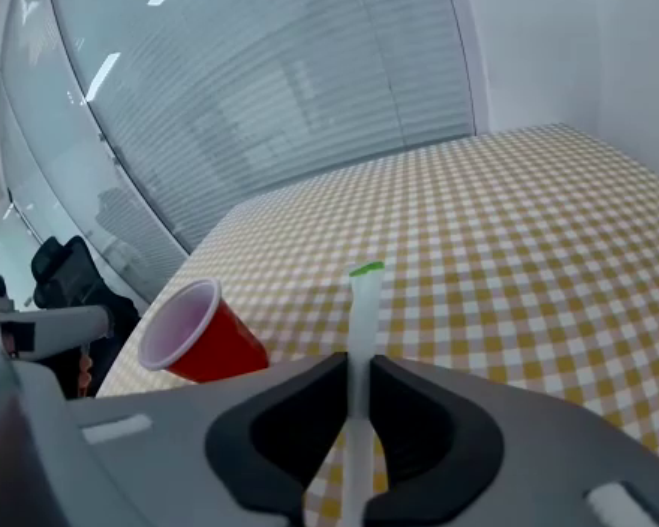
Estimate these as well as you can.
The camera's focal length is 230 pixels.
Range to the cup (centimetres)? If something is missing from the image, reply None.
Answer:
11.7
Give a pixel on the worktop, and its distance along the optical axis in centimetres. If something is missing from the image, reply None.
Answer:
(556, 259), 12.1 centimeters
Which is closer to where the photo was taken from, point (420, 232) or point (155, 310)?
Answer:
point (420, 232)
